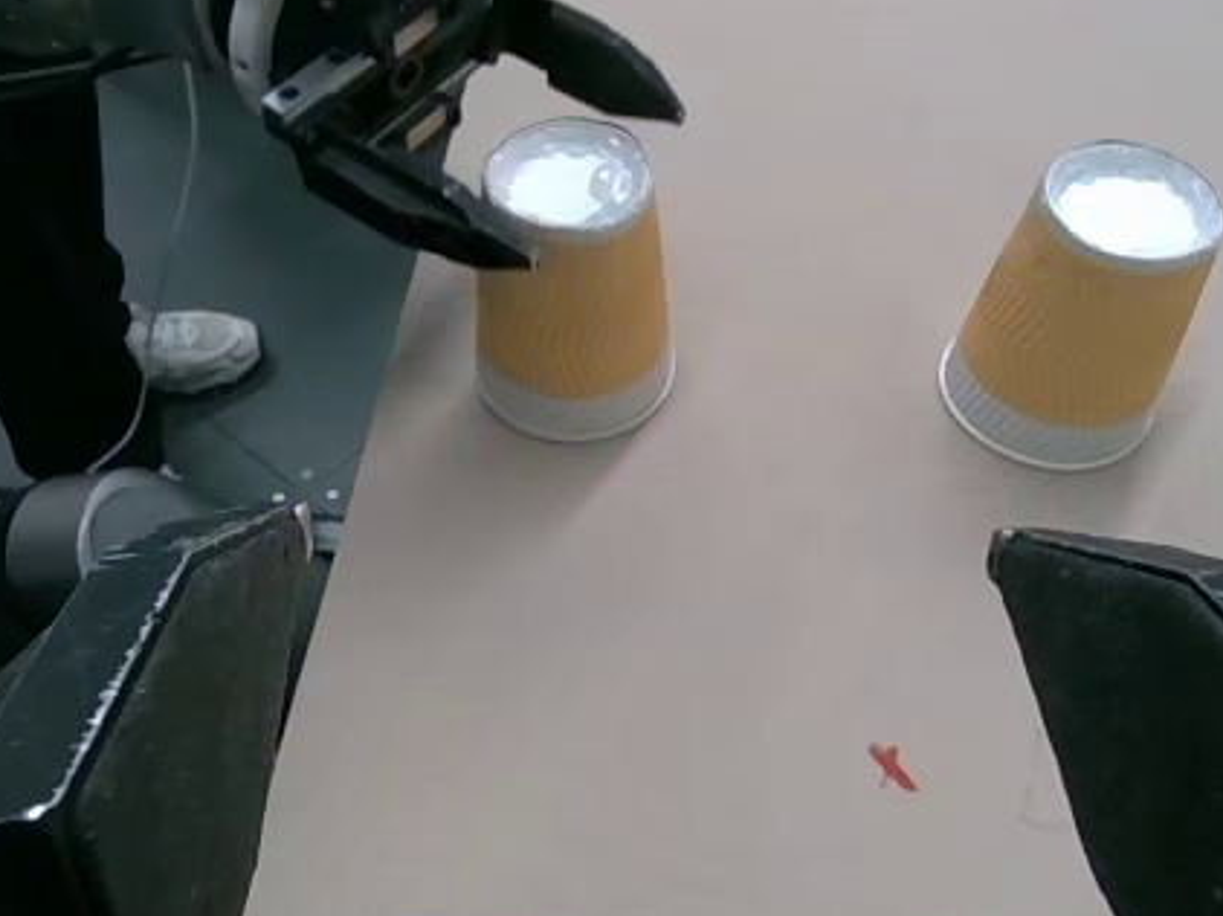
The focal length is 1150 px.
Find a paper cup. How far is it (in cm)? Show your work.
Position in the image: (1059, 357)
Edge pixels: (1014, 455), (1165, 154)
Apparent size = √((1165 − 1014)² + (455 − 154)²) = 337 px
Real size ≈ 10.1 cm
Depth = focal length × real size / apparent size = 1150 × 10.1 / 337 = 34.5 cm
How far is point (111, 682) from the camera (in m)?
0.064
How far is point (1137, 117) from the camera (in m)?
0.490
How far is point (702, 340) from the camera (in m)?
0.417
